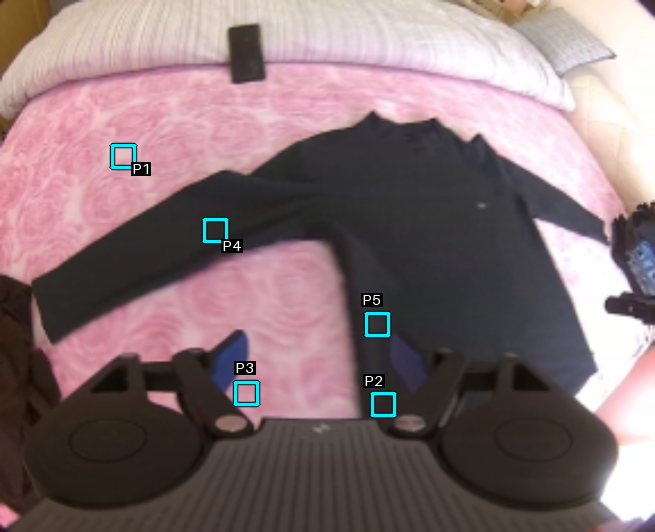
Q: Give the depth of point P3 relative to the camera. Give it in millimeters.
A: 321
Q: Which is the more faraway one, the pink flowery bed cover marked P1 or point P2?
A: pink flowery bed cover marked P1
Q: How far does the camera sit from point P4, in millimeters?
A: 396
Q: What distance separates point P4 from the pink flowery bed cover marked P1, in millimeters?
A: 261
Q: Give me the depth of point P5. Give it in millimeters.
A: 378
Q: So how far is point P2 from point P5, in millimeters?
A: 101
